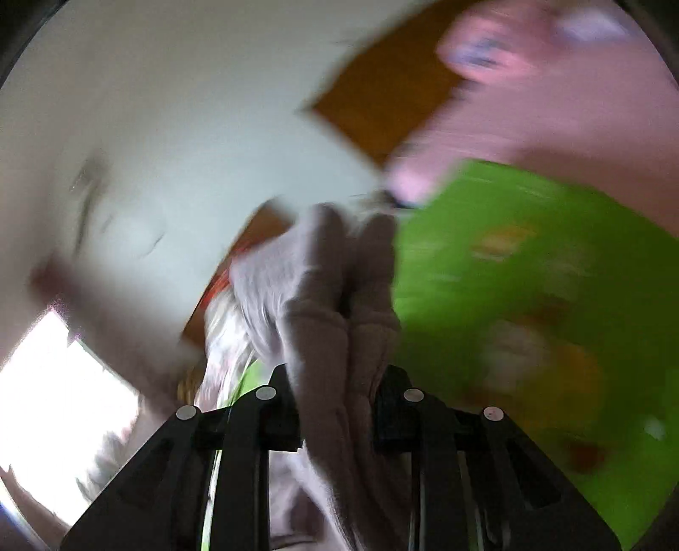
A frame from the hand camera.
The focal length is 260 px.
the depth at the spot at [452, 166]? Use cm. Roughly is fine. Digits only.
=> 62
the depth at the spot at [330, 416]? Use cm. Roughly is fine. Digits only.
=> 7
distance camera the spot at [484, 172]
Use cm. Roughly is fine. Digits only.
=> 31
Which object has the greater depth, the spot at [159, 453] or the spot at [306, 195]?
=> spot at [306, 195]
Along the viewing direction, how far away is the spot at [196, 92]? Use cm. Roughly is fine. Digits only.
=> 115
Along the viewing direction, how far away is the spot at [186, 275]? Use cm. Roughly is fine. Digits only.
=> 173
